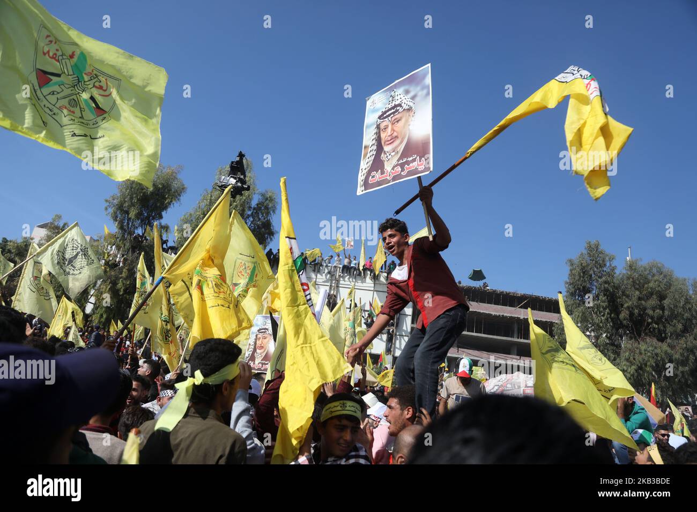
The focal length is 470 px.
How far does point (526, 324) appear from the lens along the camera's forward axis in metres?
45.9

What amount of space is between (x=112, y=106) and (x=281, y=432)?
11.8 feet

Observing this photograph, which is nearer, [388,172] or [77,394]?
[77,394]

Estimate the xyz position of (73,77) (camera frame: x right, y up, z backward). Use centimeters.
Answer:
(-259, 168, -444)

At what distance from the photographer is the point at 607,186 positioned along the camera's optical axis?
12.3 feet

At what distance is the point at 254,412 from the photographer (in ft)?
13.9

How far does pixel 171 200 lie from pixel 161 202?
0.63m

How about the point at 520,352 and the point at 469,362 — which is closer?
the point at 469,362

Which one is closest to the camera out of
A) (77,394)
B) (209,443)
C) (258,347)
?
(77,394)

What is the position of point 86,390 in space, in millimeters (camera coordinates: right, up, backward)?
(-755, -388, -1355)

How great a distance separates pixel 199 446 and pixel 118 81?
3.94 meters

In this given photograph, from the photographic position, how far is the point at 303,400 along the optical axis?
11.2ft

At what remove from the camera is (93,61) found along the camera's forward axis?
4.64 metres

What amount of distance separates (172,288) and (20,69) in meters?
3.99

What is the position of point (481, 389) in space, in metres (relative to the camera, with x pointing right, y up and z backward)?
(1.66, -1.68, -5.91)

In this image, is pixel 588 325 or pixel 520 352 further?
pixel 520 352

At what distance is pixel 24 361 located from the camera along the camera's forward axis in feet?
4.22

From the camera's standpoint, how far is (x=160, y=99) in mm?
4988

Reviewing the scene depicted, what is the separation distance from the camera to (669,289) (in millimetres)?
27828

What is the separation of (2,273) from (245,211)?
764 inches

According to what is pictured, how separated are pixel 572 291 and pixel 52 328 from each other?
28.3 meters

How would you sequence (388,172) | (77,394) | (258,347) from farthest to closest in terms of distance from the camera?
(258,347)
(388,172)
(77,394)

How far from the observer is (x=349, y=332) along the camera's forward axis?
15.5m
